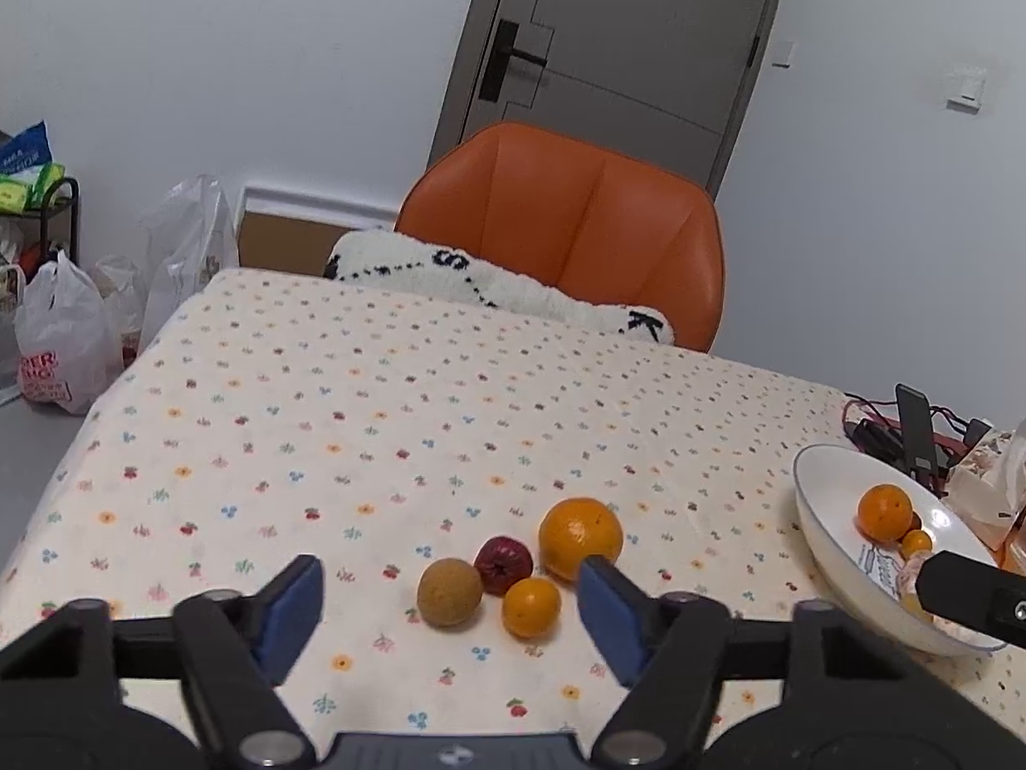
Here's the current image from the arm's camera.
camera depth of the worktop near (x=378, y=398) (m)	0.373
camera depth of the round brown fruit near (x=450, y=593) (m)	0.228
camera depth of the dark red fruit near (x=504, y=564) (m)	0.252
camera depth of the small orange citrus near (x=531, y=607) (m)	0.234
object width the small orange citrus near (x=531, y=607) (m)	0.024
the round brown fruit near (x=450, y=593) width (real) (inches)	1.0
